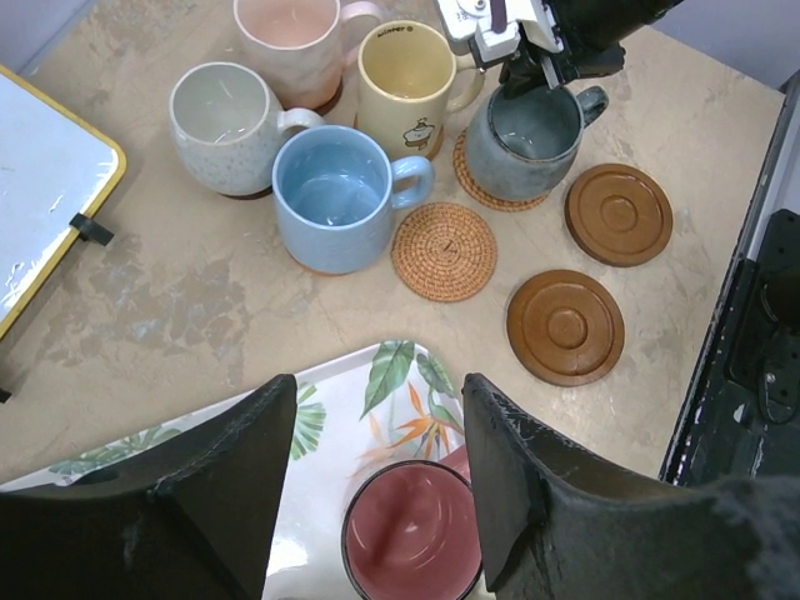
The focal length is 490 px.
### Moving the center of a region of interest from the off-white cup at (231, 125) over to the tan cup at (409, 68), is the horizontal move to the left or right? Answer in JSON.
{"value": "right"}

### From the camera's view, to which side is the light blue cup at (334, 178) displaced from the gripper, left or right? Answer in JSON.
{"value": "left"}

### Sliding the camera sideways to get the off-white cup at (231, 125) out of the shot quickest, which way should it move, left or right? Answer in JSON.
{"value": "right"}

